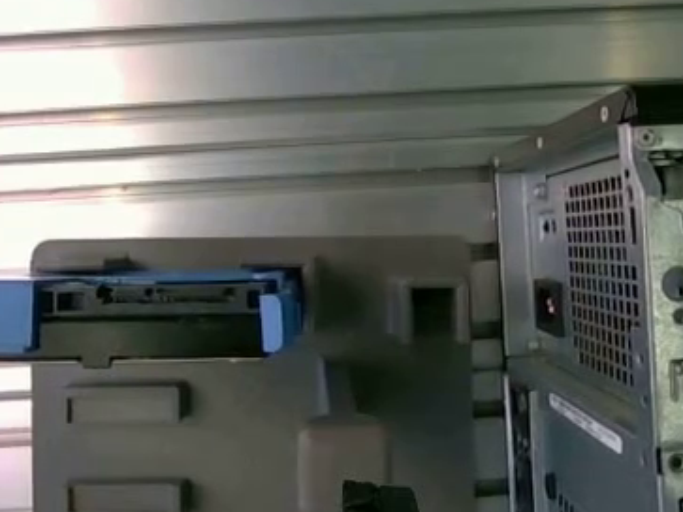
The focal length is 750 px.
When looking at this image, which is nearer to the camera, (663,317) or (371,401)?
(663,317)

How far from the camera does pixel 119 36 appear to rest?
0.373m

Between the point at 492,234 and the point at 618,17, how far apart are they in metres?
0.131

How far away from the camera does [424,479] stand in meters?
0.374

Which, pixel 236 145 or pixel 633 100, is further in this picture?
pixel 236 145

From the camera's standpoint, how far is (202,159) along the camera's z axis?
14.78 inches

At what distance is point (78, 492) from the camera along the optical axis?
0.361 m

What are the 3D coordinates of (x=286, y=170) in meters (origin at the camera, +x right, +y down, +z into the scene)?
(-0.028, -0.044, 0.377)

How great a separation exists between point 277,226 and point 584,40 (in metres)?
0.185

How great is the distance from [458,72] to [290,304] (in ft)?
0.661

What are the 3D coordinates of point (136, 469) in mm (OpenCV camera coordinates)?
(-100, 104, 366)

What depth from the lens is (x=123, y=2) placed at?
14.66 inches

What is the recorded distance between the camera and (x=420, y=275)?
37.3cm

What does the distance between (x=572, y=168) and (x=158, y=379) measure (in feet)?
0.711

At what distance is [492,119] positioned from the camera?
1.246ft

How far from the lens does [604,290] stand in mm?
277

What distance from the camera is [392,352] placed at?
1.223 ft

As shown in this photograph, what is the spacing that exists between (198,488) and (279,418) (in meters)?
0.052

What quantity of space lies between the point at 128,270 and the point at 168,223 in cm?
3.0

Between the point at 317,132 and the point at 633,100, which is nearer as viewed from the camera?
the point at 633,100

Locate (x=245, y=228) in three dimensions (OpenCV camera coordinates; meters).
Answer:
(-0.048, -0.014, 0.376)
